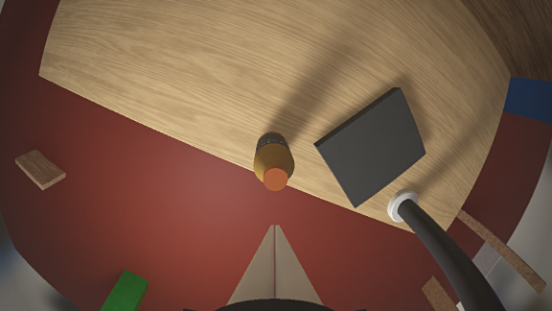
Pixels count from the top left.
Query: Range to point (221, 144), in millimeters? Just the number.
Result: 397
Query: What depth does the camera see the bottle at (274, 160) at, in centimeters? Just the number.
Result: 26.7
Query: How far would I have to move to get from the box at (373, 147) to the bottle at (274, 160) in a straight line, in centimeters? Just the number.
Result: 22.7
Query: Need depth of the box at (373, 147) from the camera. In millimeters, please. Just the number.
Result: 381
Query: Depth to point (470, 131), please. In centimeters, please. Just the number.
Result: 41.2
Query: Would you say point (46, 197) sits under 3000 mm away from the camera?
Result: yes
